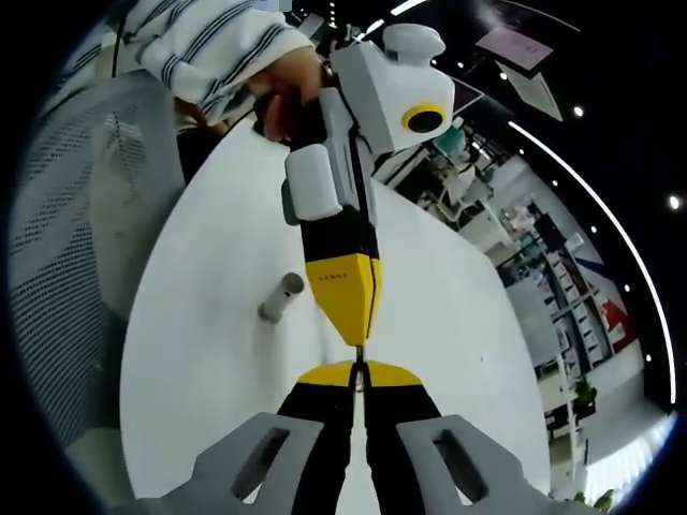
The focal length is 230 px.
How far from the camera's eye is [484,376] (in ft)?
1.298

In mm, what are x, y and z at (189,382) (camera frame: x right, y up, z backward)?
(-133, -97, -129)

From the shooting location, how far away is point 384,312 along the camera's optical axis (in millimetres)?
320

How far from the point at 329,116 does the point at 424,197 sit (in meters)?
2.399

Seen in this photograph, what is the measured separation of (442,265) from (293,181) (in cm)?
52.5

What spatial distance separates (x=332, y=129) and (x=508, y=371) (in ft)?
2.328

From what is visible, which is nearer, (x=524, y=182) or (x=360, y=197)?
(x=360, y=197)

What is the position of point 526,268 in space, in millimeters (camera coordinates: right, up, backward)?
(3607, -134, -3776)

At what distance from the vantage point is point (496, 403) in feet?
1.199

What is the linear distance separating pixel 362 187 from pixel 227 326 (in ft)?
0.545

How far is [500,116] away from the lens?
4.110ft

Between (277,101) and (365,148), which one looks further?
(365,148)

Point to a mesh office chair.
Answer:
[66, 214]

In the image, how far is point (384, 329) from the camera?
30.0 cm

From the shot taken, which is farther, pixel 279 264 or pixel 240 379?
pixel 279 264

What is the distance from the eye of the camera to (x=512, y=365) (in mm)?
529

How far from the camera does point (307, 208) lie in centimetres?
9.1

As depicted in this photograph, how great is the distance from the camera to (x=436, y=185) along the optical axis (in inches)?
85.66
